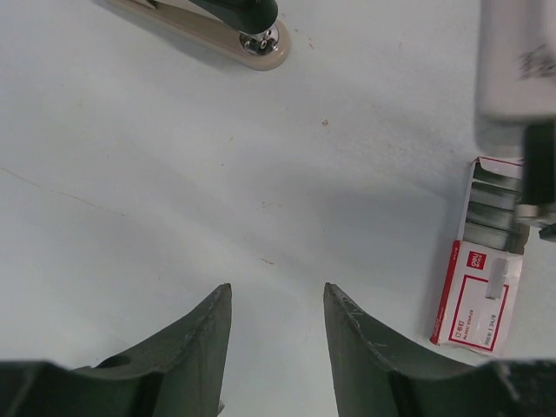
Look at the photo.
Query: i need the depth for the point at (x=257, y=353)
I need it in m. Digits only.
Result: 0.233
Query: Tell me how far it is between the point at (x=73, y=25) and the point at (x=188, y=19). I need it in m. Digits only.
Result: 0.091
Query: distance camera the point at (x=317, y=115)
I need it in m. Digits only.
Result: 0.231
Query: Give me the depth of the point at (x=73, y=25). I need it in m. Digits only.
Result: 0.251
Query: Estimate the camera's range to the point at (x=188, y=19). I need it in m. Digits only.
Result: 0.236
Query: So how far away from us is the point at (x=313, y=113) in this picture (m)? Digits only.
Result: 0.231
